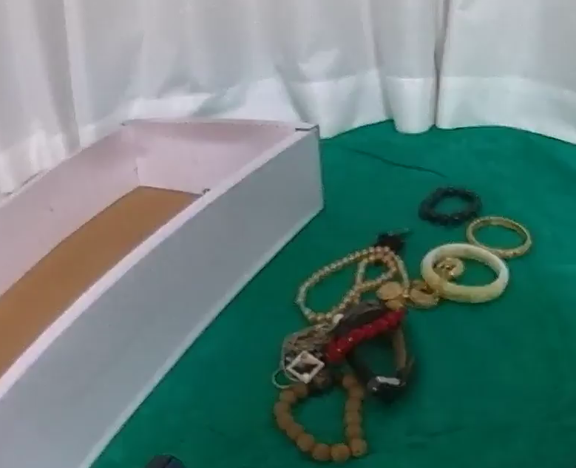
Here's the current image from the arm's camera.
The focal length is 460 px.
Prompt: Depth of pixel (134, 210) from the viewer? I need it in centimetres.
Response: 58.8 centimetres

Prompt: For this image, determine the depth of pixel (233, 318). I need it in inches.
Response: 14.9 inches

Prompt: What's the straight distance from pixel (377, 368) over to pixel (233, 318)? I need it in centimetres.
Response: 13.6 centimetres

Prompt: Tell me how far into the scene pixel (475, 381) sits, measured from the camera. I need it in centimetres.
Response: 28.0 centimetres

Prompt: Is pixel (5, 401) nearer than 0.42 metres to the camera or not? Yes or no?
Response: yes

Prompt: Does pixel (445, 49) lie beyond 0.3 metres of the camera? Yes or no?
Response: yes

